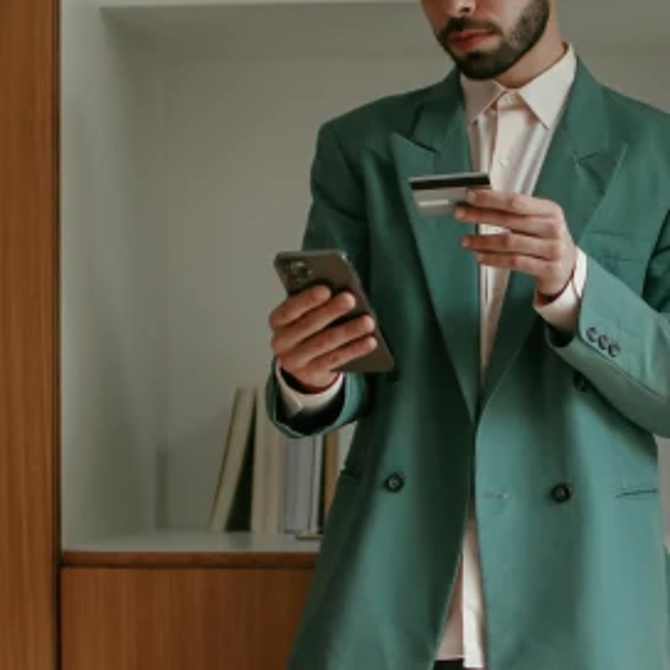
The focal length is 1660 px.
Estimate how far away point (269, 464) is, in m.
2.328
